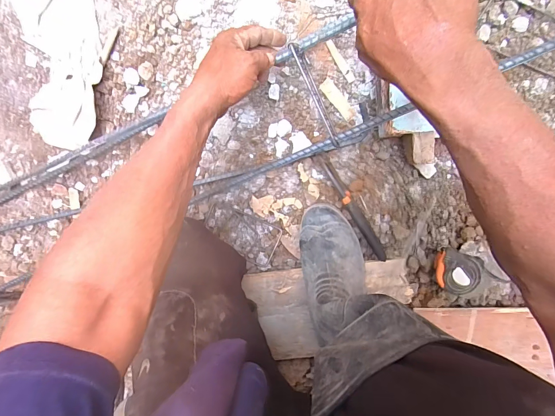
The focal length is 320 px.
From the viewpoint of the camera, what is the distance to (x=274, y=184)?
0.572 meters

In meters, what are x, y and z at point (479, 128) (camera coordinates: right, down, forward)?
(0.151, -0.059, 0.239)

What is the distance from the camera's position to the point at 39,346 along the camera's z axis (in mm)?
192

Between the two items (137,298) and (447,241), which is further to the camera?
(447,241)

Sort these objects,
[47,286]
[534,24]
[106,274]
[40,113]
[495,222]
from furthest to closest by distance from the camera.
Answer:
1. [40,113]
2. [534,24]
3. [495,222]
4. [106,274]
5. [47,286]

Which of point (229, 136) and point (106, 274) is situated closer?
point (106, 274)

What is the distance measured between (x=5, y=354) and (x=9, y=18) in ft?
2.070

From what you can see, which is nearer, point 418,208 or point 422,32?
point 422,32

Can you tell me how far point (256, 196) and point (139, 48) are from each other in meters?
0.326

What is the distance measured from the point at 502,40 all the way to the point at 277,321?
604mm

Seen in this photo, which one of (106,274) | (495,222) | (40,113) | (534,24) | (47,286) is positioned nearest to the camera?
(47,286)

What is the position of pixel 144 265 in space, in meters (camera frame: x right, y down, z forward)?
(-0.107, 0.046, 0.258)

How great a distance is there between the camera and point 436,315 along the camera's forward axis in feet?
1.842

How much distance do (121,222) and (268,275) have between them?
0.385 meters

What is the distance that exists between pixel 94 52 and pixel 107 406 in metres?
0.577

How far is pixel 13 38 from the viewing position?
22.21 inches

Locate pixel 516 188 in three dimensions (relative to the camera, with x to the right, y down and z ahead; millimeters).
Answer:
(177, -14, 237)

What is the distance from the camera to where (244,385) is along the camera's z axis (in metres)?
0.257

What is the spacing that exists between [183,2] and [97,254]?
1.601ft

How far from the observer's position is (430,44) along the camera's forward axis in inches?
9.61

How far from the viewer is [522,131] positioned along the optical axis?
23.5cm

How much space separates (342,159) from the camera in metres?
0.547

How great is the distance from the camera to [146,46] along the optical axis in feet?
1.809
